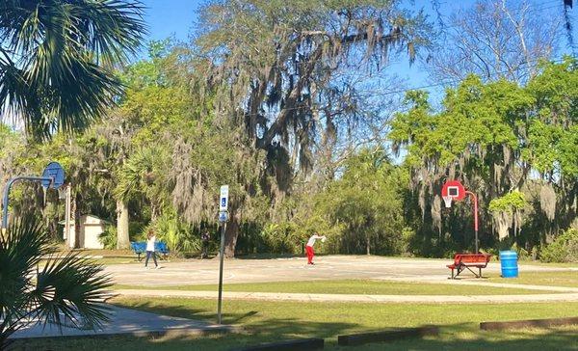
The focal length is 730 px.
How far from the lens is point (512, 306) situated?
16297 millimetres

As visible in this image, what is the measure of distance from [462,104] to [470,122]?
60.4 inches

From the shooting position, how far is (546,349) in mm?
9992

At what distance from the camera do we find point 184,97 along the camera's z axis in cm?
3972

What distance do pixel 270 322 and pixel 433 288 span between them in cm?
860

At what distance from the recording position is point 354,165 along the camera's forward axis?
50.8 metres

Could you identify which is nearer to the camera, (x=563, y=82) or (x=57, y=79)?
(x=57, y=79)

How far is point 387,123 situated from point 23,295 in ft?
157

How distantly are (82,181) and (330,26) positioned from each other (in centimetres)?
2092

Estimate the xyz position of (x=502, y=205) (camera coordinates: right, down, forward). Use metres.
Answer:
(11.90, 1.69, 40.78)

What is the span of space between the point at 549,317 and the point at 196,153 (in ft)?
87.2

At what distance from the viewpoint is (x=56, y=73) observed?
35.7 ft

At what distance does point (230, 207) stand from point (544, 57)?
74.2 feet

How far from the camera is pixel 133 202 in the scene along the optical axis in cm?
5116

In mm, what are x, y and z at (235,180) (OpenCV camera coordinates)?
(-2797, 277, 38250)

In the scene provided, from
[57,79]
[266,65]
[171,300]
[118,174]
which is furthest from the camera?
[118,174]

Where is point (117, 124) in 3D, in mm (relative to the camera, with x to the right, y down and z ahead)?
(-11532, -3392, 49031)

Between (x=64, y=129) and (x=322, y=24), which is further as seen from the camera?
(x=322, y=24)

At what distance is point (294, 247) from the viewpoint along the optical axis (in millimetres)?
52938

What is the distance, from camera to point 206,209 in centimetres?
3819

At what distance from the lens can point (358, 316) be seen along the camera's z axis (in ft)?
46.5

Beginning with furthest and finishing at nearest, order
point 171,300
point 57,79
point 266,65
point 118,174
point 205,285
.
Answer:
point 118,174, point 266,65, point 205,285, point 171,300, point 57,79
